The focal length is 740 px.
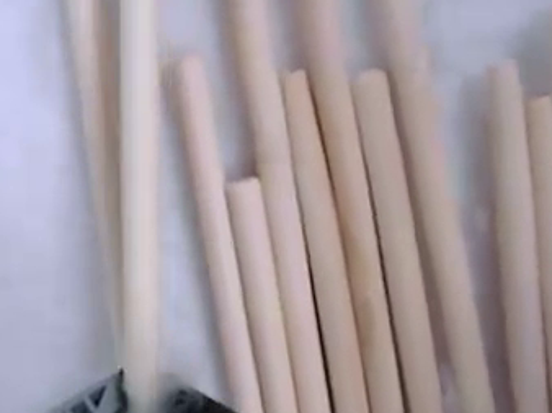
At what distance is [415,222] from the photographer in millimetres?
126

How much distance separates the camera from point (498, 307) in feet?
0.426

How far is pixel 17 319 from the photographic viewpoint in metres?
0.124

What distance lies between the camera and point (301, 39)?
120mm

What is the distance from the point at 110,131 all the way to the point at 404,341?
0.061m

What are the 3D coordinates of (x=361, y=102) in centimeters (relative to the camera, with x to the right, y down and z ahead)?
(1.3, -1.6, 12.2)

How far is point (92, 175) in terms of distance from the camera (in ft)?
0.396

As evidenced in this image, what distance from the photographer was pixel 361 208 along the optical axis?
4.88 inches

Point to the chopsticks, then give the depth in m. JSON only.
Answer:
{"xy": [309, 203], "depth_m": 0.123}

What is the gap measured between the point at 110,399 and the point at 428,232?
0.193 ft

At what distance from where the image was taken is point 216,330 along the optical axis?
0.127 metres

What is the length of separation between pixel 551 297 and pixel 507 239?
13mm

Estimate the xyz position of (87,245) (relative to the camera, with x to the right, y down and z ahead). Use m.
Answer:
(-0.032, 0.007, 0.123)

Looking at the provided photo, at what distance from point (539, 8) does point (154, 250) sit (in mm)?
71

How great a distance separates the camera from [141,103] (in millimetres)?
118
